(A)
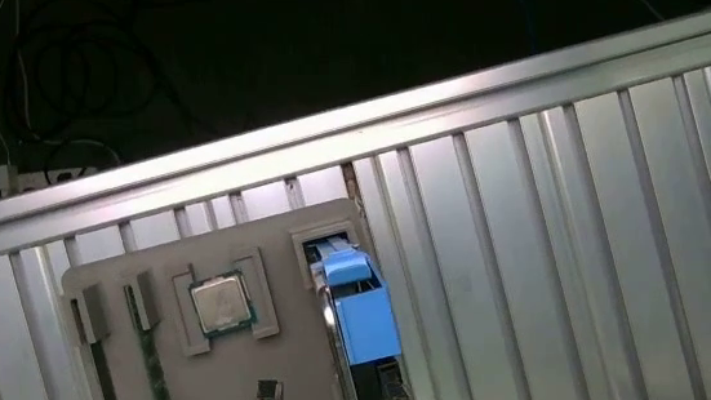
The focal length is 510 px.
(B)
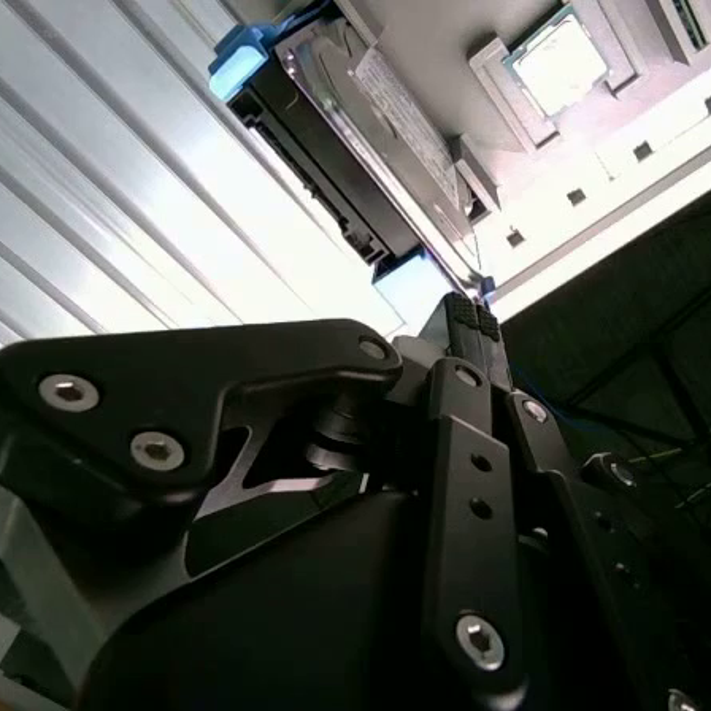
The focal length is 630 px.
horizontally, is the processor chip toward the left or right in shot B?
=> right
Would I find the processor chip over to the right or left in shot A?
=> left
